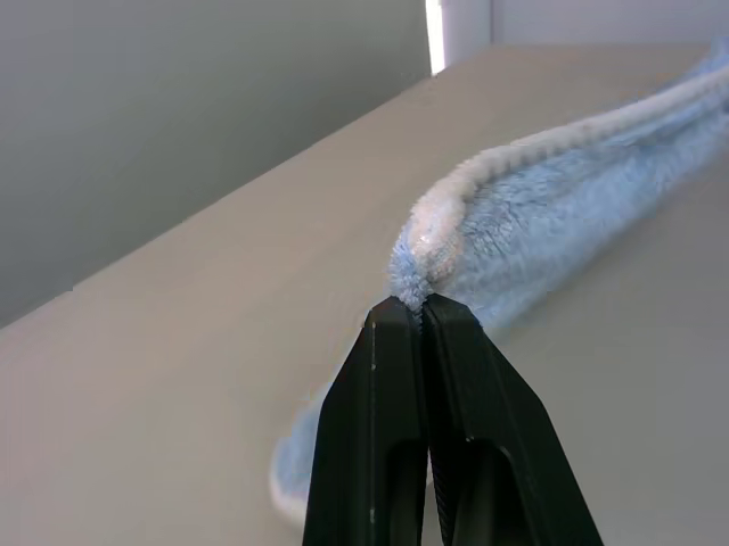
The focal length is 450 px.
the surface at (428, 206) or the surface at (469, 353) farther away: surface at (428, 206)
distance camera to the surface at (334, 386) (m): 0.07
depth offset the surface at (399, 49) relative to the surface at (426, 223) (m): 0.79
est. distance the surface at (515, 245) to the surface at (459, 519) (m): 0.07
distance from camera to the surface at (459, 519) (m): 0.07
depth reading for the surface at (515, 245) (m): 0.12
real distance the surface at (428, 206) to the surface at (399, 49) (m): 0.90
